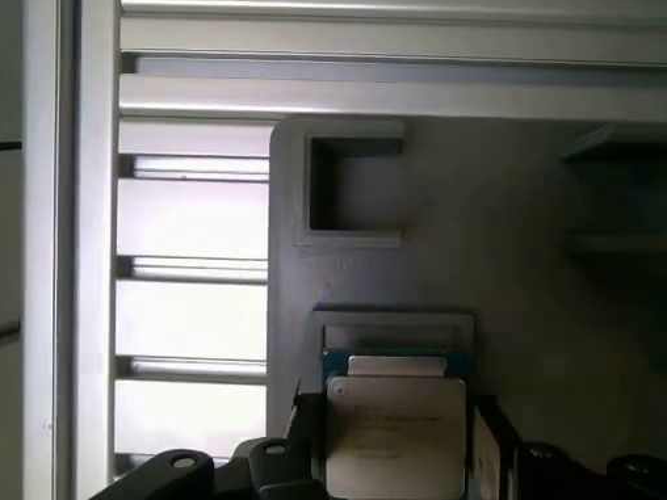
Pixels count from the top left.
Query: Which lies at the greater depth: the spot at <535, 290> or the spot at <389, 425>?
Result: That's the spot at <535, 290>.
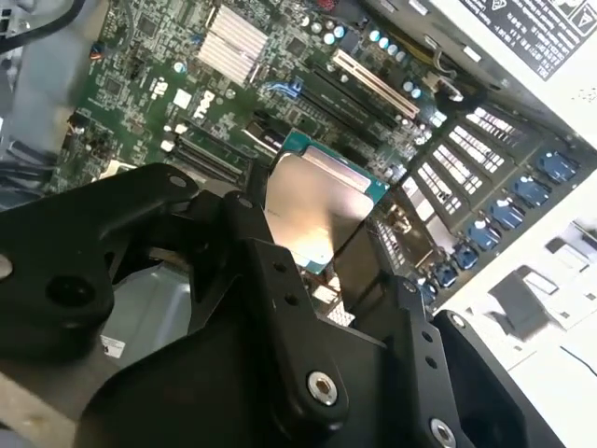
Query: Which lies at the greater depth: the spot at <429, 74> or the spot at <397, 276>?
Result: That's the spot at <429, 74>.
